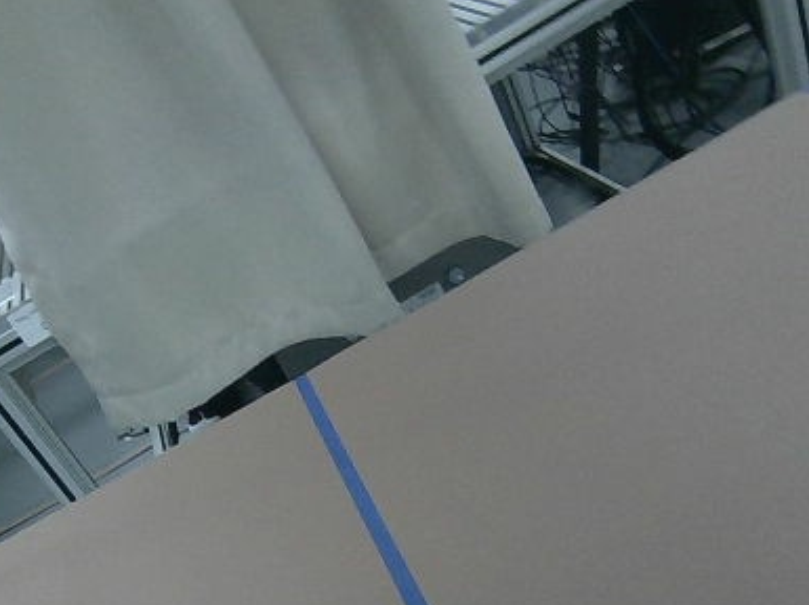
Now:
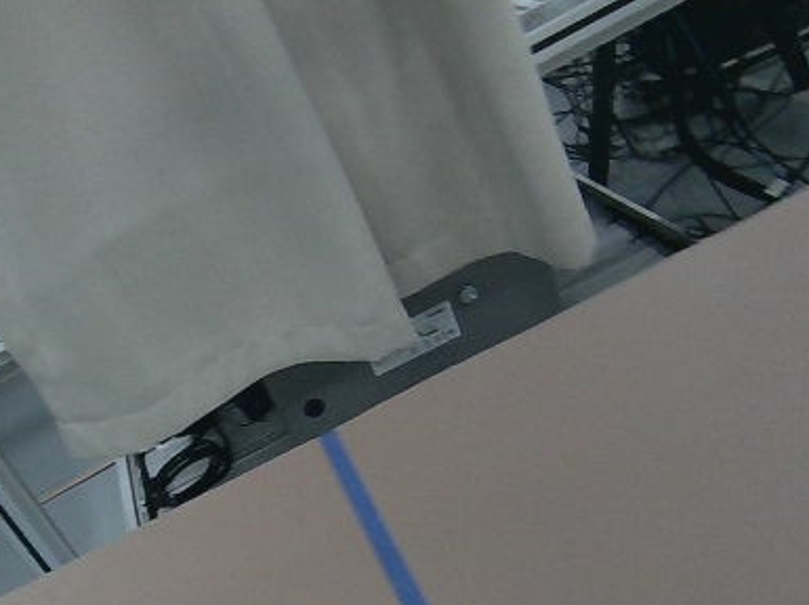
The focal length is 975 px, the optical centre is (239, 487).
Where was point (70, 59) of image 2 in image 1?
[97, 90]
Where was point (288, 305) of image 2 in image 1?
[289, 287]
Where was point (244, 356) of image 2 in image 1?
[254, 332]
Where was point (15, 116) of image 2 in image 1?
[54, 139]
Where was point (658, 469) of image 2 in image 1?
[510, 381]
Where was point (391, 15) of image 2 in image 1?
[363, 39]
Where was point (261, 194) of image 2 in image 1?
[260, 194]
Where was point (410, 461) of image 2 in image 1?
[352, 389]
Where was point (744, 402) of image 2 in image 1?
[571, 333]
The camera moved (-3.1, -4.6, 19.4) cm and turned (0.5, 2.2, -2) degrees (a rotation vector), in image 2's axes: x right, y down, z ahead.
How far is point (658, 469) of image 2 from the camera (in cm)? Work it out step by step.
Same point in image 1: (510, 381)
Lens distortion: small
Corrected for the turn = (510, 381) rotated by (-0.5, -2.2, 2) degrees = (473, 399)
Shift in x = 473 − 658 = -185 px
Pixels from centre = 473 − 239 = 234 px
Depth = (focal length × move right − pixels from centre × move ahead) ÷ shift = (975 × (-3.1) − 234 × 19.4) ÷ (-185) = (-3022.5 − 4539.6) ÷ (-185) = -7562.1 ÷ (-185) = 40.9 cm
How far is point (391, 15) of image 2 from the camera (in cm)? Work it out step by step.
Same point in image 1: (363, 39)
Lens distortion: small
Corrected for the turn = (363, 39) rotated by (-0.5, -2.2, 2) degrees = (340, 55)
Shift in x = 340 − 391 = -51 px
Pixels from centre = 340 − 239 = 101 px
Depth = (focal length × move right − pixels from centre × move ahead) ÷ shift = (975 × (-3.1) − 101 × 19.4) ÷ (-51) = (-3022.5 − 1959.4) ÷ (-51) = -4981.9 ÷ (-51) = 97.7 cm
